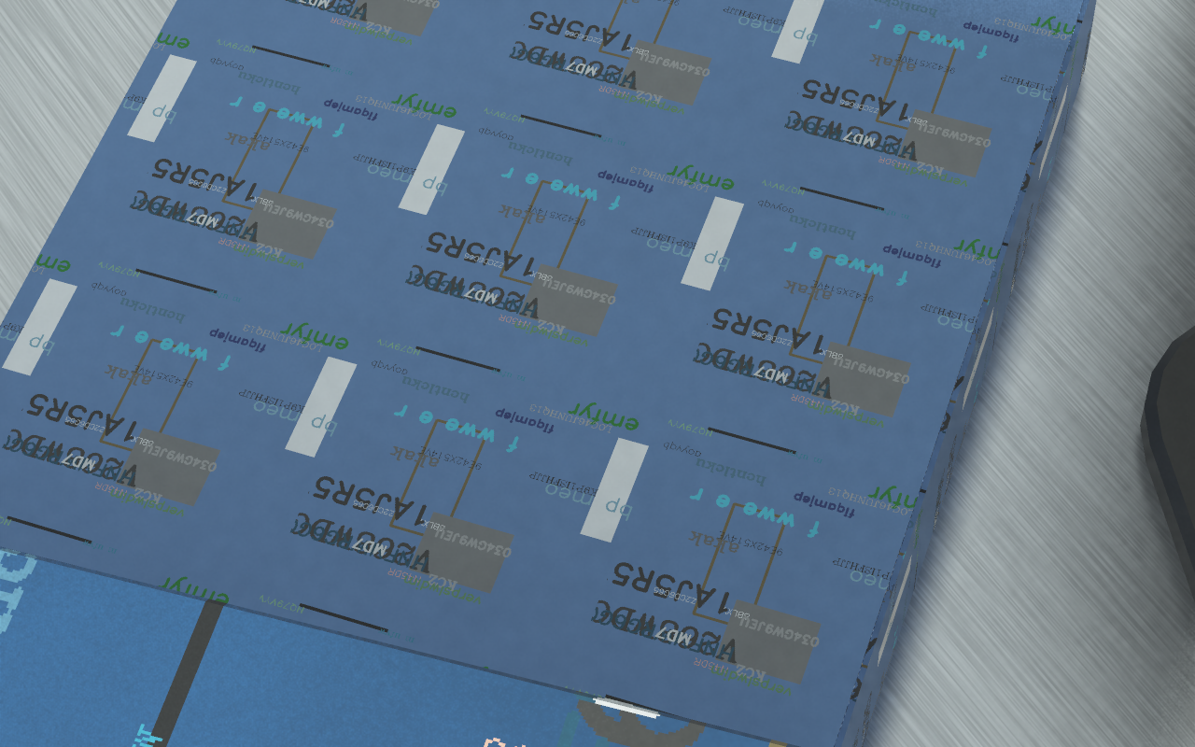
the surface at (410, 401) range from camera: 0.52 m
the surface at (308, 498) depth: 0.51 m
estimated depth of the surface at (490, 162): 0.54 m
